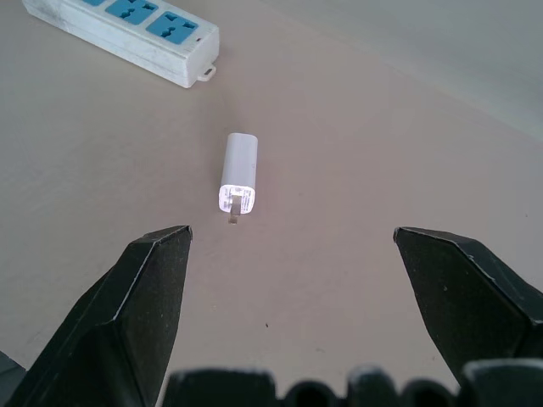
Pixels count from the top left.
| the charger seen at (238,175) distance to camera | 24 cm |
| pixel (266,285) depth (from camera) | 25 cm |
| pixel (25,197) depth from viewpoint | 24 cm |
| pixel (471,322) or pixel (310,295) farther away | Pixel (310,295) |
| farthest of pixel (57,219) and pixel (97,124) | Pixel (97,124) |
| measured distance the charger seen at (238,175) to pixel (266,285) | 8 cm |
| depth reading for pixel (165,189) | 26 cm |
